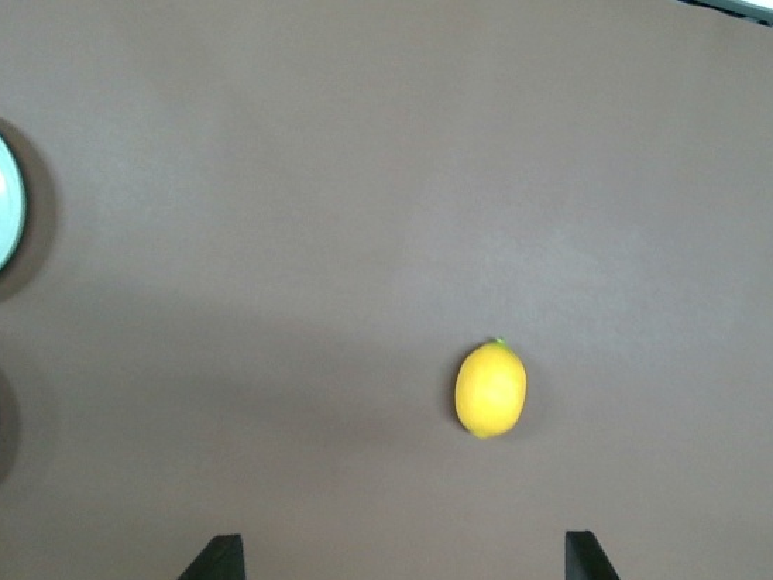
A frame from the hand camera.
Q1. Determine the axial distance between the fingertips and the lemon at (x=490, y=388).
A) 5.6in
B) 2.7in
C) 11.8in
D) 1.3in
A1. C

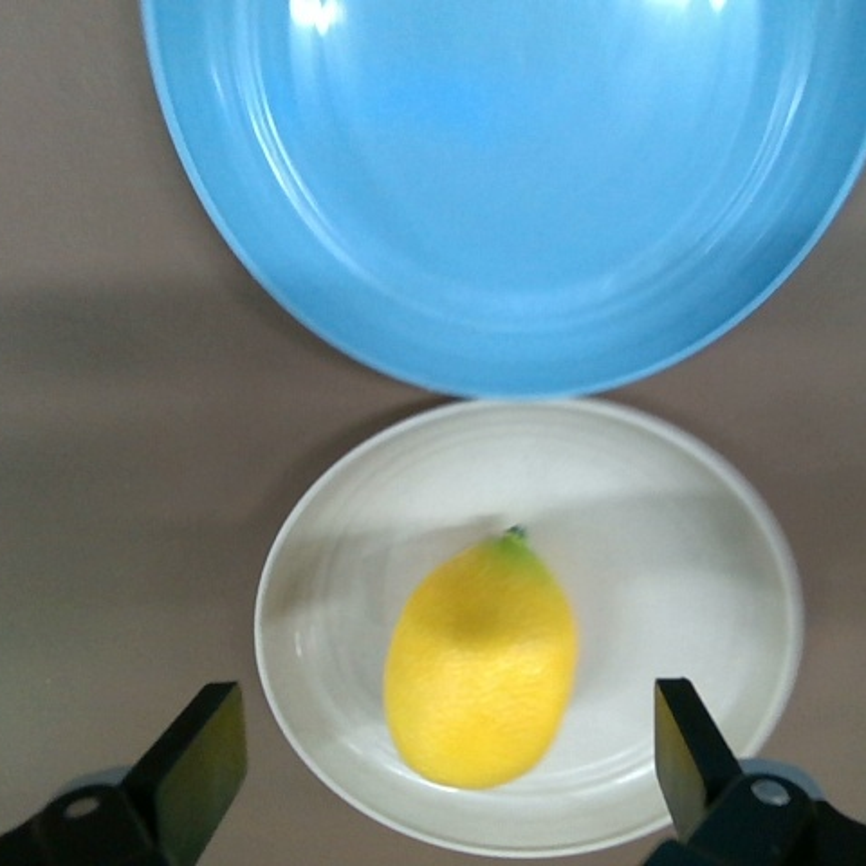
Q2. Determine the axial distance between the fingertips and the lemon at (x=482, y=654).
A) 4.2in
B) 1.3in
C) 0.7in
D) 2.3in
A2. D

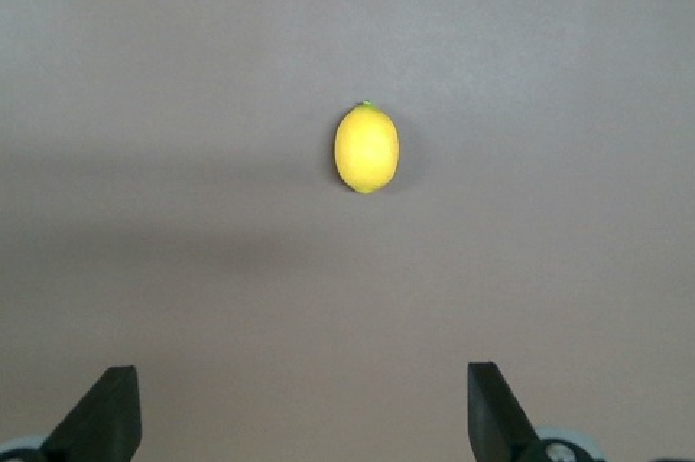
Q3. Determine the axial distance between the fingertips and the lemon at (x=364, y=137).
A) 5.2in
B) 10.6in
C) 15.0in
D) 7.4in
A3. C

